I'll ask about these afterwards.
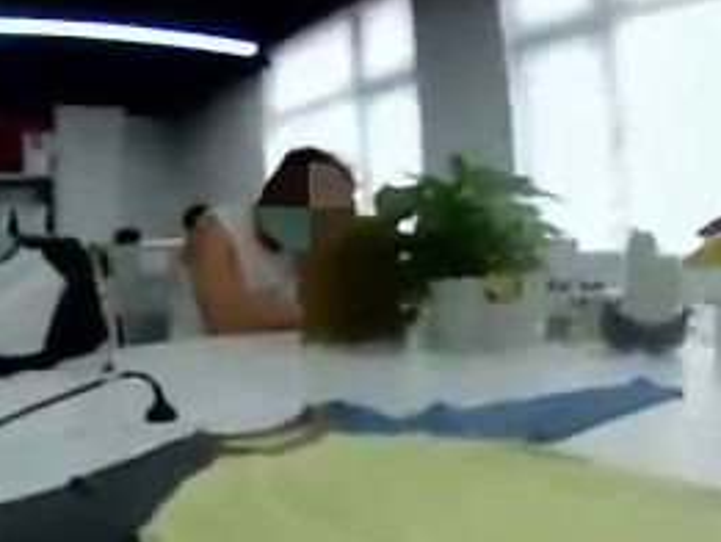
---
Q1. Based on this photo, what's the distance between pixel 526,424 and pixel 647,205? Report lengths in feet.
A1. 7.1

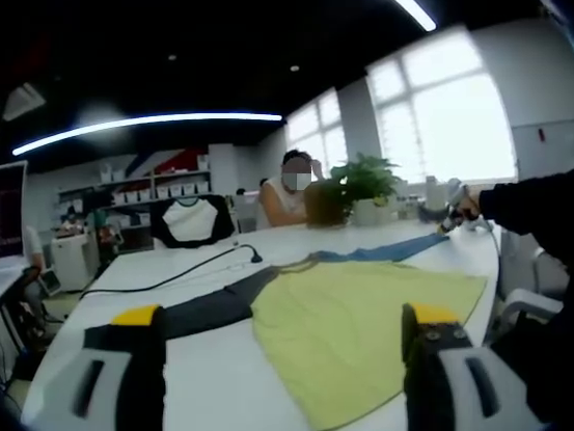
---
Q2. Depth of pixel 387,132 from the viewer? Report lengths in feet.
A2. 8.1

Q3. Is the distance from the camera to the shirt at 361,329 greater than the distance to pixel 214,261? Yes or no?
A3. No.

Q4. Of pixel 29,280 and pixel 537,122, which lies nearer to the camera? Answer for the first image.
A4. pixel 29,280

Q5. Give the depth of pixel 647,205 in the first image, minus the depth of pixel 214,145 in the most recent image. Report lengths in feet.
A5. -9.2

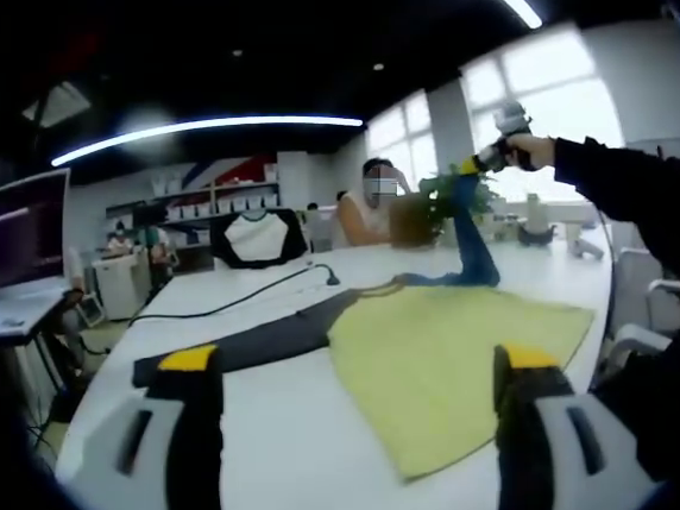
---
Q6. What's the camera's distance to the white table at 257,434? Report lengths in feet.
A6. 0.6

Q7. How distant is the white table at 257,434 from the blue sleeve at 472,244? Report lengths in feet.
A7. 1.6

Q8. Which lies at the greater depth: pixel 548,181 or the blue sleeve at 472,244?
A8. pixel 548,181

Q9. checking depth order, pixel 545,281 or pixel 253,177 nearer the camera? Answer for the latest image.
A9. pixel 545,281

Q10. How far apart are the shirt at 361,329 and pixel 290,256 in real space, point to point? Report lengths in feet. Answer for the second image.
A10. 1.4

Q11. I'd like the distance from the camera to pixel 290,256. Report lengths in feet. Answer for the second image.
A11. 2.2

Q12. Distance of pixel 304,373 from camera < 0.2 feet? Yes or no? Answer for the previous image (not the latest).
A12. No.

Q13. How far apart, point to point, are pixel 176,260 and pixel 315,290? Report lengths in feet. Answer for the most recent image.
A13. 14.4

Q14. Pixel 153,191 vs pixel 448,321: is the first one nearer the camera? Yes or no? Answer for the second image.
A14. No.

